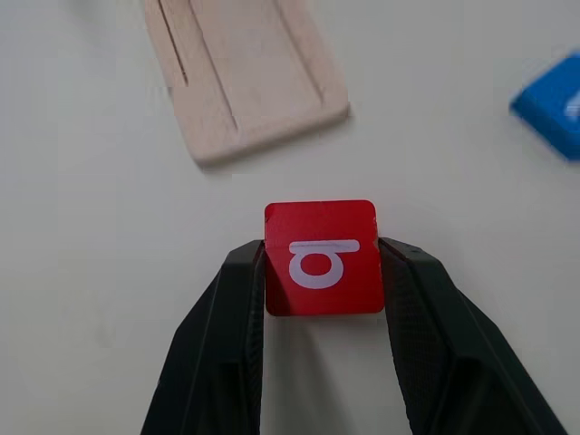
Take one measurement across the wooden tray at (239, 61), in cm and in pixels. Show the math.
Physical size ≈ 6.3 cm
Endpoints: (167, 86), (320, 35)
Size in pixels = √((320 − 167)² + (86 − 35)²) = 161 px
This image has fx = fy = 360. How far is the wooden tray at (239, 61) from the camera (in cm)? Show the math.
Distance = focal length × physical size ÷ size in pixels = 360 × 6.3 ÷ 161 = 14.1 cm
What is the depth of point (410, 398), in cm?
7.6
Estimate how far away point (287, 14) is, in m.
0.141
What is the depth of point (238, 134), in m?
0.126
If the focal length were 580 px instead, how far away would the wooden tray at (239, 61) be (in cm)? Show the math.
Distance = focal length × physical size ÷ size in pixels = 580 × 6.3 ÷ 161 = 22.7 cm
